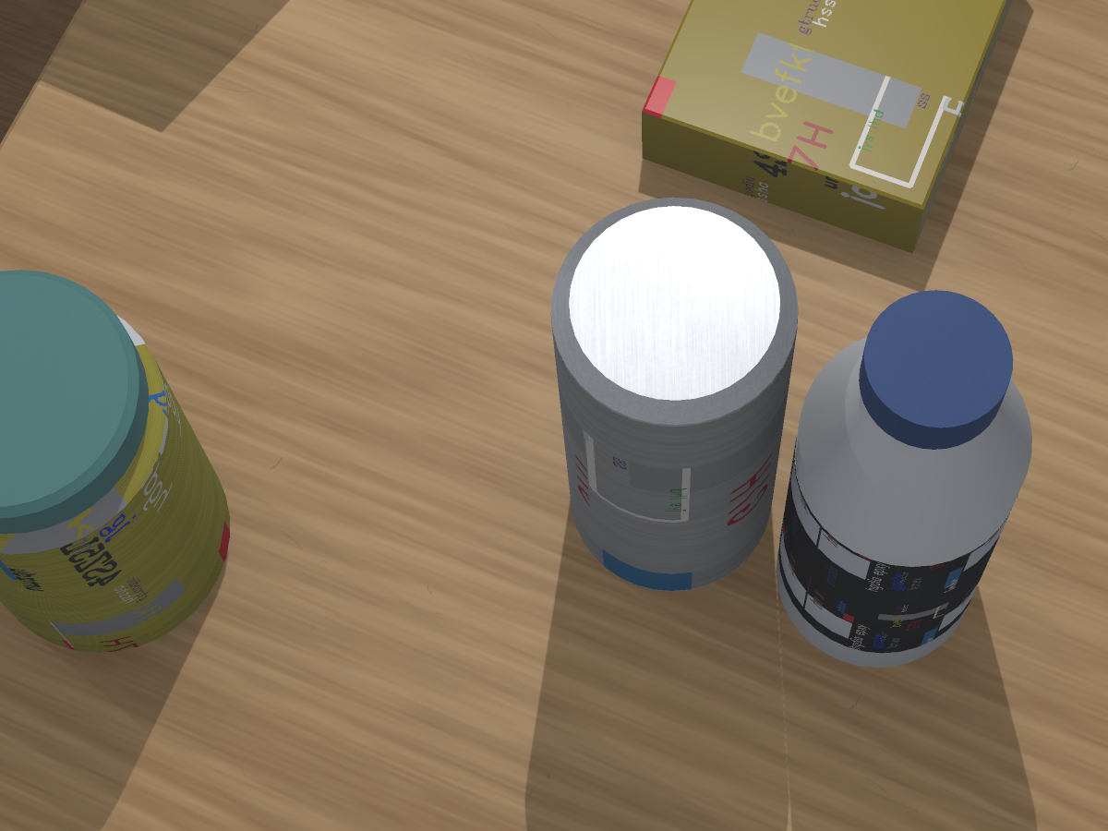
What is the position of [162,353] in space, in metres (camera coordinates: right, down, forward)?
(-0.108, -0.017, 0.652)

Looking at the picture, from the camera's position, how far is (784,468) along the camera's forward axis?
633 millimetres

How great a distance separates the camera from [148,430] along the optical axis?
1.774 ft

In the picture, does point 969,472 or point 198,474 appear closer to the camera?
point 969,472

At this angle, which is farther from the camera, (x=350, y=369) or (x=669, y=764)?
(x=350, y=369)

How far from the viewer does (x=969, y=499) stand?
0.506 metres

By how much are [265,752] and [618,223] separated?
0.606ft

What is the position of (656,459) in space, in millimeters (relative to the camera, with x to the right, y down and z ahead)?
(22, 10, 521)

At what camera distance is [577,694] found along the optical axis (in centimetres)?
61.4

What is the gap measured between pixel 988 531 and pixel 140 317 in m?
0.254

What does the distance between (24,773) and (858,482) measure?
240 mm

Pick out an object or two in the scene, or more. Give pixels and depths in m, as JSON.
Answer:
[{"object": "bottle", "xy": [902, 481], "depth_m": 0.500}]

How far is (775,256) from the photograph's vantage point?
511mm

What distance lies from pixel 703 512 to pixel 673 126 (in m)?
0.129

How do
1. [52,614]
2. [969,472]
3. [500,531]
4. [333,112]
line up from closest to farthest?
[969,472]
[52,614]
[500,531]
[333,112]

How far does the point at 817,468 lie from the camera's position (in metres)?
0.517

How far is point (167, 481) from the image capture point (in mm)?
555

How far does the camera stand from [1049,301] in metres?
0.646
